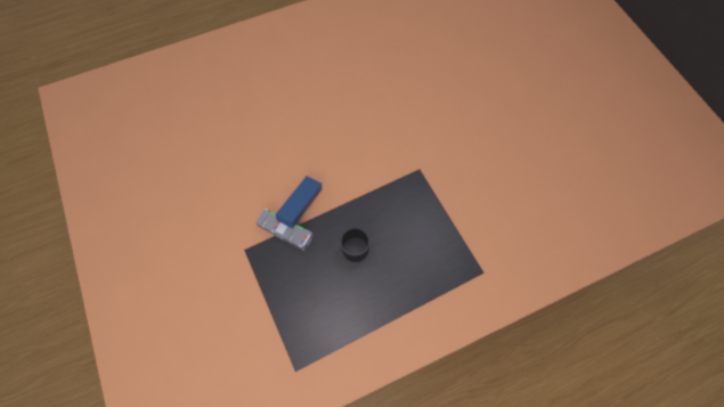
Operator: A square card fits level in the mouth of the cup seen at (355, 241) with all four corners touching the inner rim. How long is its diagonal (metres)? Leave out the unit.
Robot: 0.056
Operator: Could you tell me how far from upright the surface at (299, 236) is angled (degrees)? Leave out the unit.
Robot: 89
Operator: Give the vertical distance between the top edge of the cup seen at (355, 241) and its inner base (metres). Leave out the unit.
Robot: 0.057
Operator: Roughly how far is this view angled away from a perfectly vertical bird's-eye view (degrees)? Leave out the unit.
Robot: 23
